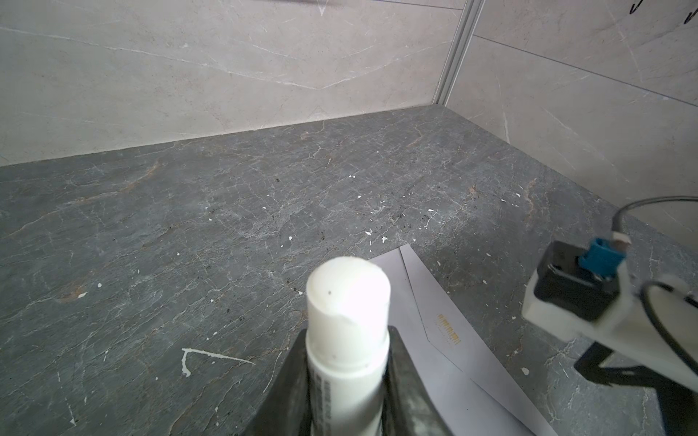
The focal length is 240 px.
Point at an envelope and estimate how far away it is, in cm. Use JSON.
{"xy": [481, 402], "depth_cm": 22.8}
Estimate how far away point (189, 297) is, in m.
0.263
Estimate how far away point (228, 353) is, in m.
0.231
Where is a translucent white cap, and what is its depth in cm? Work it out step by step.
Location: (352, 335)
Edge pixels: (308, 313), (388, 313)
Apparent size = 388 - 308 = 80 px
True size ≈ 2.1 cm
Depth = focal length * true size / apparent size = 240 * 2.1 / 80 = 6.3 cm
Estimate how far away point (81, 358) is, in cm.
21.4
